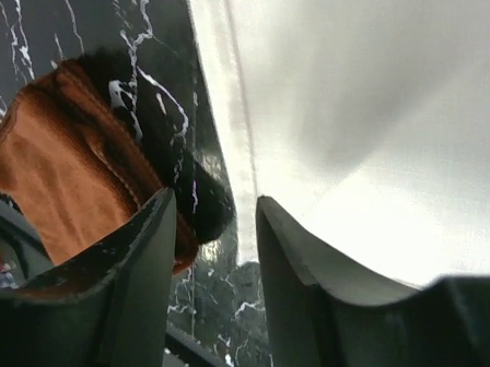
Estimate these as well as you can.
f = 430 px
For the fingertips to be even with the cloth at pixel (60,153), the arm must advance 8 cm.
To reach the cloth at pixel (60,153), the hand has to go left.
